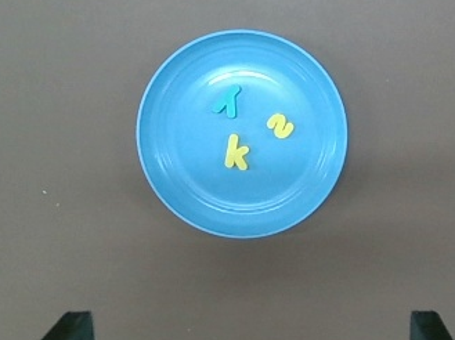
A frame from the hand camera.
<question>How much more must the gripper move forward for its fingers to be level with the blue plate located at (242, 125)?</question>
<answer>Close to 359 mm.</answer>
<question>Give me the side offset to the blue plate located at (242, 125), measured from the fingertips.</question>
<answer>Close to 34 mm left.</answer>
